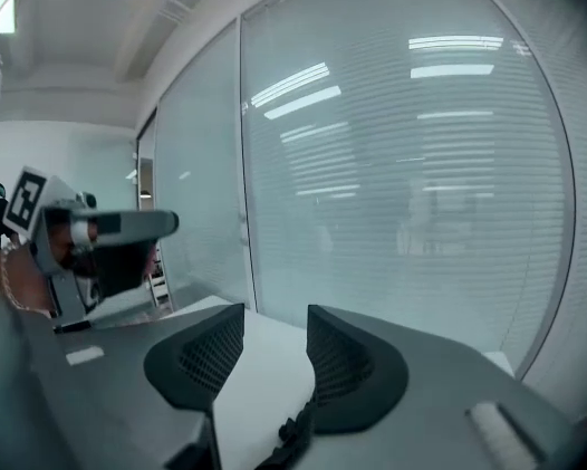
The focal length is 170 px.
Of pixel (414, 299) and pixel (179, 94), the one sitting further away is pixel (179, 94).
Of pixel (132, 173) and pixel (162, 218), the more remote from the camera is pixel (132, 173).
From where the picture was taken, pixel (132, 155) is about 183 cm away.
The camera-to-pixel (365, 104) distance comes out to 40 cm.
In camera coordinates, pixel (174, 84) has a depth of 106 cm.
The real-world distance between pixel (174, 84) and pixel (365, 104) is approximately 187 cm.
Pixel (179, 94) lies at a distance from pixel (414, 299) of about 202 cm.
